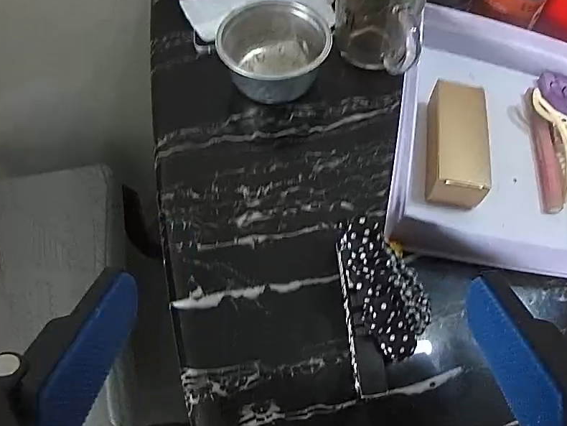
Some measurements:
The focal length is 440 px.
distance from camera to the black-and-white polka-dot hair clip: 25 cm
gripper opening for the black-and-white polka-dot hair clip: 5 cm
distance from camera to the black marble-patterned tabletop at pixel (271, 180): 35 cm
